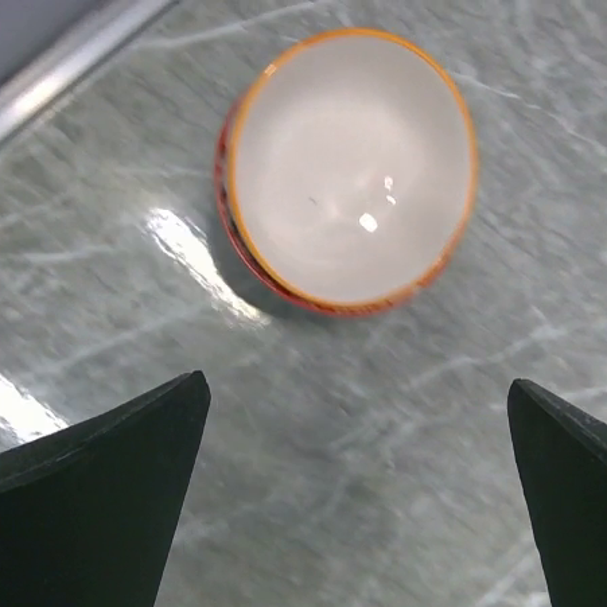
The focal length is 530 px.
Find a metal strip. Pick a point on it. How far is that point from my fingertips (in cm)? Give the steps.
Where the fingertips would meet: pixel (355, 389), depth ≈ 14.9 cm
Metal strip: pixel (92, 41), depth ≈ 25.4 cm
Ahead = object depth - fingertip depth = 25.4 - 14.9 = 10.5 cm
Right of the fingertips ≈ -13.3 cm
Down from the fingertips ≈ -15.7 cm
Distance = sqrt(ahead^2 + right^2 + down^2) = sqrt(10.5^2 + (-13.3)^2 + (-15.7)^2) = 23.1 cm
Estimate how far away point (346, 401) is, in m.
0.295
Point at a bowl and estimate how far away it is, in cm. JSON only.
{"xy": [349, 171], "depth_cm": 23.1}
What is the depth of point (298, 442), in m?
0.286
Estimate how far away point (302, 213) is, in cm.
22.2
